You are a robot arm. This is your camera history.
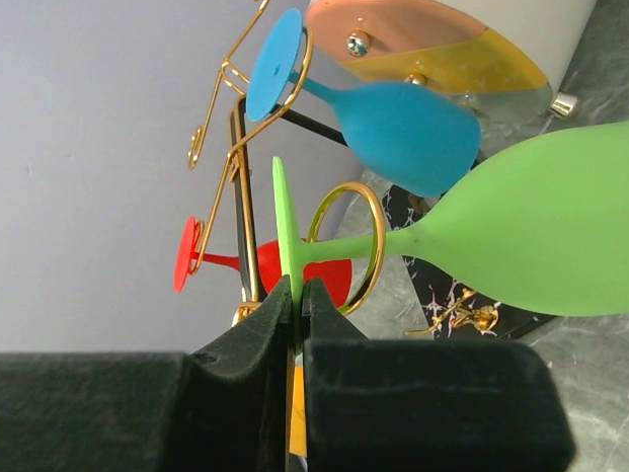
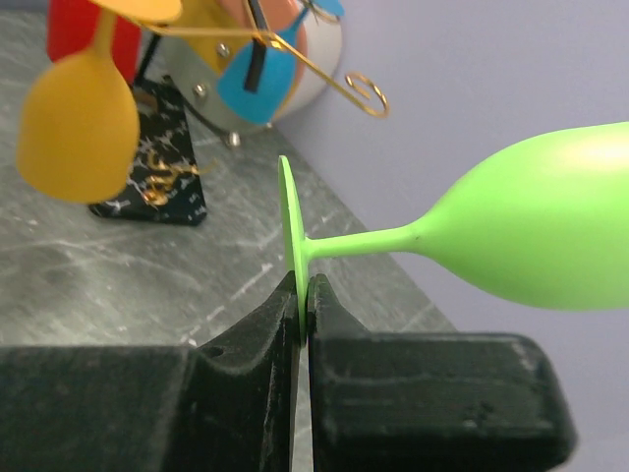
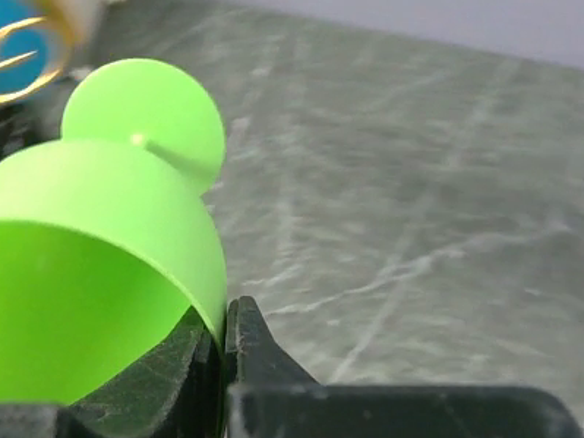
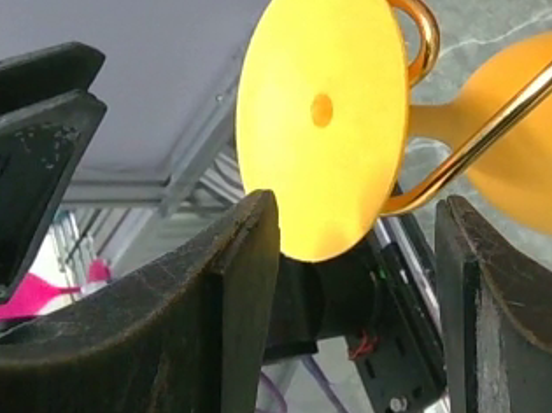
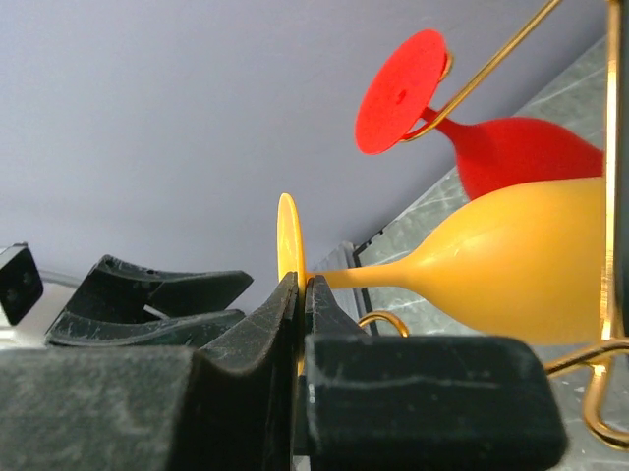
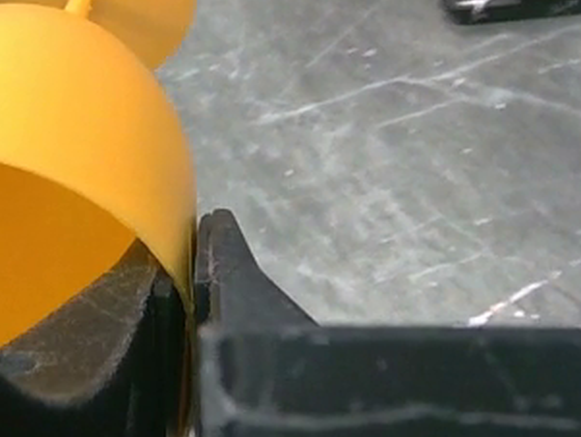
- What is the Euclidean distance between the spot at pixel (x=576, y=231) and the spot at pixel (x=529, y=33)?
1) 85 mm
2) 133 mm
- 2) 133 mm
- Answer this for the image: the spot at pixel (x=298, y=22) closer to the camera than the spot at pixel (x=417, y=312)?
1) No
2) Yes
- 1) No
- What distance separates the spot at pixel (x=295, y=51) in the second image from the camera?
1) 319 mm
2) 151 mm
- 1) 319 mm
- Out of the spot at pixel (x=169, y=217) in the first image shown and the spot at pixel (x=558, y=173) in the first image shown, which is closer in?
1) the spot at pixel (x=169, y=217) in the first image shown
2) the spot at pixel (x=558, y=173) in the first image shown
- 2) the spot at pixel (x=558, y=173) in the first image shown
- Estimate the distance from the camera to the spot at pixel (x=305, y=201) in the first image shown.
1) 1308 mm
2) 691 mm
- 2) 691 mm
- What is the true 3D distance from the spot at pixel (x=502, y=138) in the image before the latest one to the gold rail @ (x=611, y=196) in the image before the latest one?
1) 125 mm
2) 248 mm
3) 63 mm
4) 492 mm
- 1) 125 mm
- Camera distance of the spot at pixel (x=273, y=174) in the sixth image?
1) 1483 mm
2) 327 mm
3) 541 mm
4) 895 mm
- 3) 541 mm
